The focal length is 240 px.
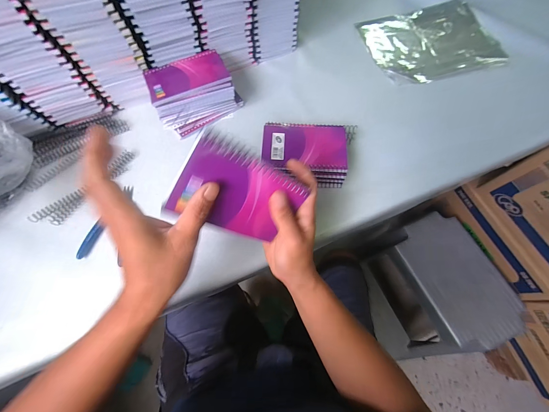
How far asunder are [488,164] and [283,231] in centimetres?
44.6

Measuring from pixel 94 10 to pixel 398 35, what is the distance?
0.569 m

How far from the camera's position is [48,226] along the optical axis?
369 millimetres

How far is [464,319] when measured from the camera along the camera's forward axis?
0.672m

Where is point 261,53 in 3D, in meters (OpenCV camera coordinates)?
(-0.027, -0.314, 0.496)

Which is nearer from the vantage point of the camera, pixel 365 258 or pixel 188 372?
pixel 188 372

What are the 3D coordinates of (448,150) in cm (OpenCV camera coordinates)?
(33.8, -10.9, 46.9)

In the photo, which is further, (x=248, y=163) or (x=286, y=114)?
(x=286, y=114)

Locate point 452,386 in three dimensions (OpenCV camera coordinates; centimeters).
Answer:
(68.5, 69.5, 93.2)

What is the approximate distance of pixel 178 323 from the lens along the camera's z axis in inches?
18.37

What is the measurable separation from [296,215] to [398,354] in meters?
0.870

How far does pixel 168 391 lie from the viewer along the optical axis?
0.393m

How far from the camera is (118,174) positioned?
40.6 centimetres

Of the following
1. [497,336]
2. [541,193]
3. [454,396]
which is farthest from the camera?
[454,396]

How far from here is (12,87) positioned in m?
0.354

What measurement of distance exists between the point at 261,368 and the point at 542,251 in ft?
2.601

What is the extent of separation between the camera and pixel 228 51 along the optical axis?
45.8cm

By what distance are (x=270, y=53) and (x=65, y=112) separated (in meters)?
0.397

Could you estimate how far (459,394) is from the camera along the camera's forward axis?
92.5cm

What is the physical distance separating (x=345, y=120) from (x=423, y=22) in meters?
0.327

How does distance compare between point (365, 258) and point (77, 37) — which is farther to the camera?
point (365, 258)

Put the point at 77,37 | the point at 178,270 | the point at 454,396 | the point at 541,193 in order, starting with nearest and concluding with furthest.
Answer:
1. the point at 178,270
2. the point at 77,37
3. the point at 541,193
4. the point at 454,396

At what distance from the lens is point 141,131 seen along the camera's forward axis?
43.9cm
